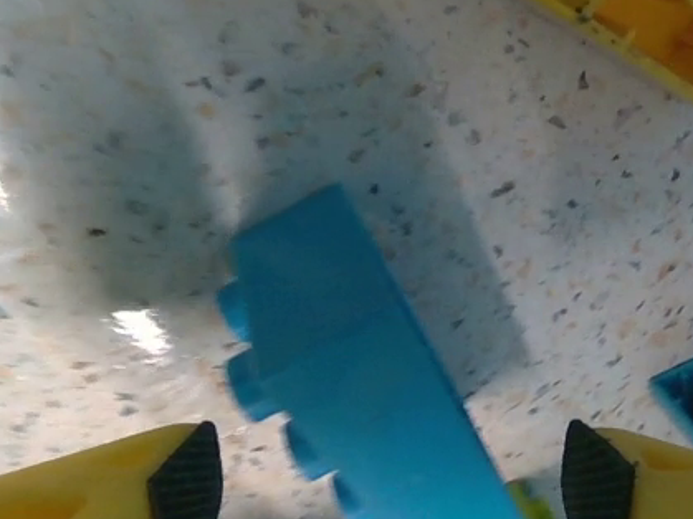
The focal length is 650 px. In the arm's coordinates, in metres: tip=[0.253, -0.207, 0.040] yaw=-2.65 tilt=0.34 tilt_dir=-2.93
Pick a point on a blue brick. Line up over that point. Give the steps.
Blue brick: pixel (353, 389)
Where the gripper would land: (392, 458)
Gap right in the image ≈ -0.007 m
Gap up in the image ≈ 0.017 m
Image right, in the arm's axes = (cos(yaw), sin(yaw)) = (cos(-2.65), sin(-2.65)) = (-0.882, -0.472)
Image up, in the arm's axes = (-sin(yaw), cos(yaw)) = (0.472, -0.882)
Move = gap right · image right + gap up · image up = -0.007 · (-0.882, -0.472) + 0.017 · (0.472, -0.882) = (0.014, -0.012) m
Target = tip + move = (0.253, -0.207) + (0.014, -0.012) = (0.267, -0.219) m
Length of the move = √(0.014² + (-0.012)²) = 0.018 m
Already lined up (within 0.02 m)? 0.018 < 0.02, so yes
